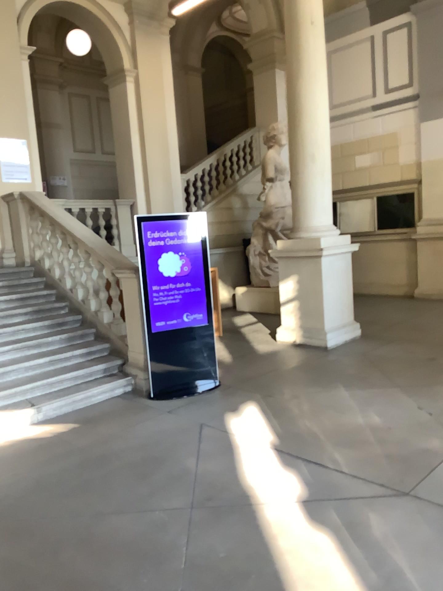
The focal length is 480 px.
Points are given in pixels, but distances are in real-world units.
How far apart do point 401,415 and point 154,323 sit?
7.95 ft

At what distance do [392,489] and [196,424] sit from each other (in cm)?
169

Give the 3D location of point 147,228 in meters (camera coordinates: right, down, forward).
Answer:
(-0.73, -0.61, 4.86)

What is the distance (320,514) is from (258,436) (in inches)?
43.4

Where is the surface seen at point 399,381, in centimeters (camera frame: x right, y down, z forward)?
(174, 89, 469)

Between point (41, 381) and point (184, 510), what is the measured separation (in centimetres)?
264

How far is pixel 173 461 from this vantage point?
3363mm

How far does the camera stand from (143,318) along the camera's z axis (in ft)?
16.0

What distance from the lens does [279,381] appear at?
495cm

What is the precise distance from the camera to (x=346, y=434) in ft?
11.8

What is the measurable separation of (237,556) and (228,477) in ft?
2.50

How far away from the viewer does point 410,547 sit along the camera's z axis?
2.31 m

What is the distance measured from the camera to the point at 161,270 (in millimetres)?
4859

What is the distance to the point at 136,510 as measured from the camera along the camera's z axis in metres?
2.79

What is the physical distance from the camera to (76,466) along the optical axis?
3398 mm

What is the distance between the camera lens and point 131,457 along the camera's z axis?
11.4 feet

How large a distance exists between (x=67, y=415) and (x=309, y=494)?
2475 millimetres

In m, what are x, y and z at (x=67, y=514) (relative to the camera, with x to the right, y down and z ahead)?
(-0.89, 1.31, 2.80)
